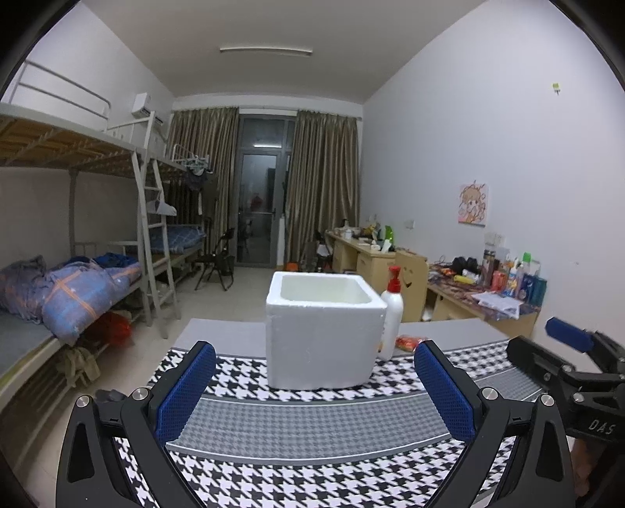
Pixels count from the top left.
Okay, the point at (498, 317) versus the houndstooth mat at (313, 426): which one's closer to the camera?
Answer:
The houndstooth mat at (313, 426), it seems.
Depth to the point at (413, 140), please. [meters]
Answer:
2.174 m from the camera.
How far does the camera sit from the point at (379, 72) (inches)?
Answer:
94.8 in or so.
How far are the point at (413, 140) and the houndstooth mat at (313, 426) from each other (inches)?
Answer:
Looks like 107.4 in.
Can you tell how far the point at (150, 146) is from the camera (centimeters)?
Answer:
271.0 cm, roughly.
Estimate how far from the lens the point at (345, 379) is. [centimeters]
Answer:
Depth: 37.4 cm.
